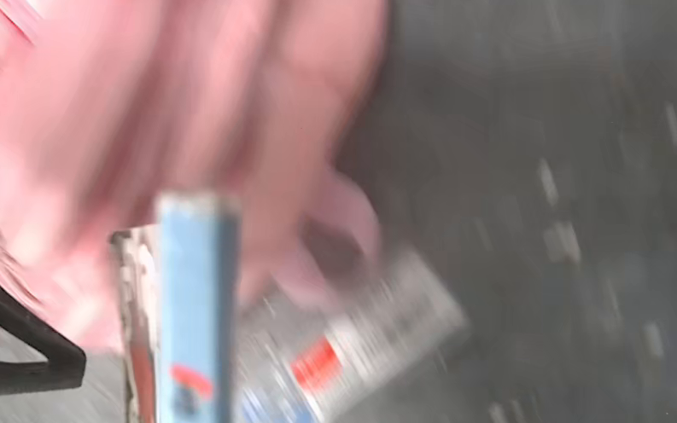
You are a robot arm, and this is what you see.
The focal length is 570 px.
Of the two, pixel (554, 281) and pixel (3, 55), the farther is pixel (3, 55).
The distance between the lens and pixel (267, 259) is 0.281 m.
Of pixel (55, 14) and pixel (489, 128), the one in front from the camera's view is pixel (489, 128).
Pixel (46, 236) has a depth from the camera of 0.313 m.
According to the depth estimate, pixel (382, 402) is 0.281 m from the camera.
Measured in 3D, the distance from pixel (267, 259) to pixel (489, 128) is 0.115 m.
